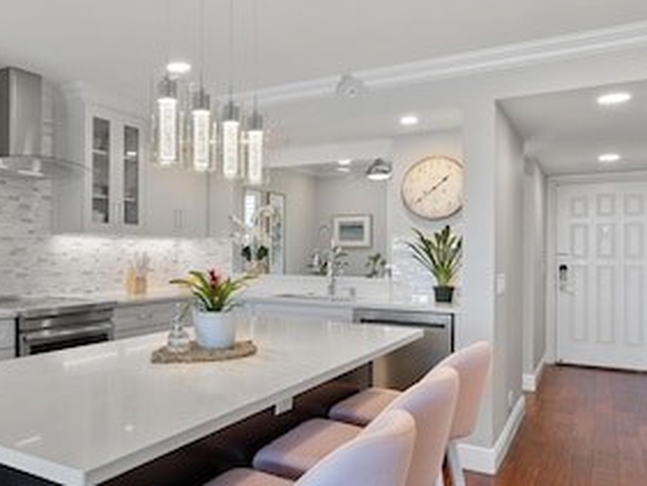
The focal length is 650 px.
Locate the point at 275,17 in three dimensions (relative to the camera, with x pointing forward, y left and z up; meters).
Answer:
(3.22, 0.26, 1.11)

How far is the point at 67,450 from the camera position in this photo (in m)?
1.21

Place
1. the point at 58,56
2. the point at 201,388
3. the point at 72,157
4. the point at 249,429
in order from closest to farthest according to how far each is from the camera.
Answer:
the point at 201,388
the point at 249,429
the point at 58,56
the point at 72,157

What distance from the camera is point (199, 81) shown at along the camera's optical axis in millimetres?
4192

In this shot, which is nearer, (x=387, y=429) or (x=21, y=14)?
(x=387, y=429)

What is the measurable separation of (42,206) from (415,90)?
8.57 feet

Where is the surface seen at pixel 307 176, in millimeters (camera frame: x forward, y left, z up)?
(5711, 181, 575)

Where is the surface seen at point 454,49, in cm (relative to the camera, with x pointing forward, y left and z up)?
(395, -69, 110)

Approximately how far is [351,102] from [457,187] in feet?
3.80

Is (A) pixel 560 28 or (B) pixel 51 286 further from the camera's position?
(B) pixel 51 286

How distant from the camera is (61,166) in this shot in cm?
391

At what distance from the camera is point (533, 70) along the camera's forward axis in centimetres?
400

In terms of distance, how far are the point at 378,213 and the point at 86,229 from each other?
2369 mm

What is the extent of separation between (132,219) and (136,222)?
0.14 ft

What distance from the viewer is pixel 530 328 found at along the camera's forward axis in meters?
6.62

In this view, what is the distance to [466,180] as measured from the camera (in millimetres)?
4190

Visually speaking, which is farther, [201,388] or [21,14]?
[21,14]

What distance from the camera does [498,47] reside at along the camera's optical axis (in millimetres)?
3936

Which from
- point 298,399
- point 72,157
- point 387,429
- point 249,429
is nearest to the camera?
point 387,429

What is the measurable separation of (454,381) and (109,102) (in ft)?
11.2

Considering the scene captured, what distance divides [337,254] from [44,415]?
405cm

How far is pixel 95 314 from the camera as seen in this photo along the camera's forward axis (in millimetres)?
3887

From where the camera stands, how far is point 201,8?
3.03 metres
